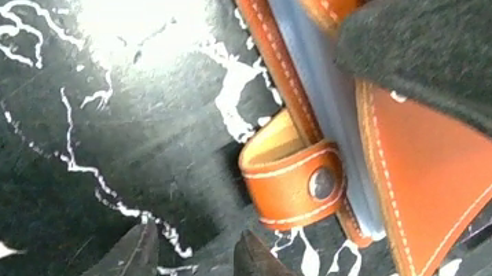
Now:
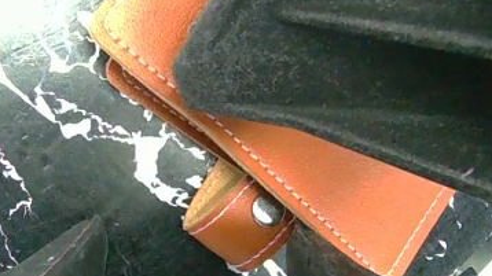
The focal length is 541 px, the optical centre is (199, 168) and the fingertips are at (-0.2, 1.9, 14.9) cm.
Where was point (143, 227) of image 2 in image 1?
[203, 154]
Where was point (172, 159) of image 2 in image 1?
[254, 95]
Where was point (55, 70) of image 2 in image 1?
out of view
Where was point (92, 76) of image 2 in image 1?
out of view
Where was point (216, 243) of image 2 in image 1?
[263, 194]
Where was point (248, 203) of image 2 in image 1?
[309, 170]
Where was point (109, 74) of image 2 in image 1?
out of view
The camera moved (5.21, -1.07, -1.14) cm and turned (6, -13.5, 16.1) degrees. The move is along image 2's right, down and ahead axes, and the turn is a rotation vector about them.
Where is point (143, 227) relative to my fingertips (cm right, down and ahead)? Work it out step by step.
Match in image 1: (203, 154)
Lens distortion: small
Without the rotation = (203, 154) rotated by (-6, 13.5, -16.1) degrees = (336, 192)
Shift in x = 336 − 143 = 193 px
Pixels from centre = 336 − 199 = 137 px
Depth = (focal length × move right − pixels from centre × move ahead) ÷ shift = (541 × 5.21 − 137 × (-1.14)) ÷ 193 = (2818.61 − (-156.18)) ÷ 193 = 2974.79 ÷ 193 = 15.4 cm
Right of the camera = (x − centre x) × depth ÷ focal length = (143 − 199) × 15.4 ÷ 541 = -1.6 cm
Down from the camera = (y − centre y) × depth ÷ focal length = (227 − 168) × 15.4 ÷ 541 = 1.7 cm
Offset = (right, down, depth) − fingertips = (-1.6, 1.7, 15.4) − (-0.2, 1.9, 14.9) = (-1.4, -0.2, 0.5) cm
Would closing now pinch that exact spot? yes
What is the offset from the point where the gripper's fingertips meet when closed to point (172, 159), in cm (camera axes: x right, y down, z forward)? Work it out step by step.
Match in image 1: (254, 95)
Lens distortion: small
Without the rotation = (254, 95) rotated by (-6, 13.5, -16.1) degrees = (370, 118)
Shift in x = 370 − 172 = 198 px
Pixels from centre = 370 − 199 = 171 px
Depth = (focal length × move right − pixels from centre × move ahead) ÷ shift = (541 × 5.21 − 171 × (-1.14)) ÷ 198 = (2818.61 − (-194.94)) ÷ 198 = 3013.55 ÷ 198 = 15.2 cm
Right of the camera = (x − centre x) × depth ÷ focal length = (172 − 199) × 15.2 ÷ 541 = -0.8 cm
Down from the camera = (y − centre y) × depth ÷ focal length = (159 − 168) × 15.2 ÷ 541 = -0.3 cm
Offset = (right, down, depth) − fingertips = (-0.8, -0.3, 15.2) − (-0.2, 1.9, 14.9) = (-0.6, -2.2, 0.3) cm
Would closing now pinch that exact spot? no
